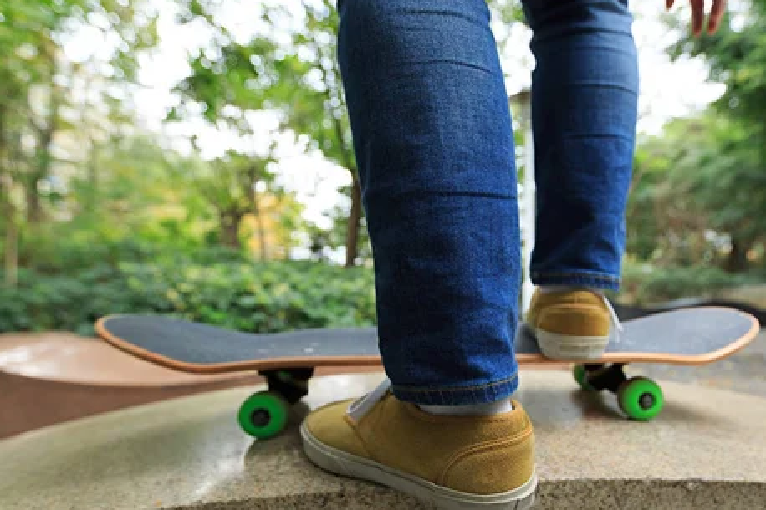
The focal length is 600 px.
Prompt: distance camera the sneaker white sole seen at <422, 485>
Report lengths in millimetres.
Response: ~601 mm

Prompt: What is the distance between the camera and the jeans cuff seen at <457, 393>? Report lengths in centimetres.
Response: ~55.6 cm

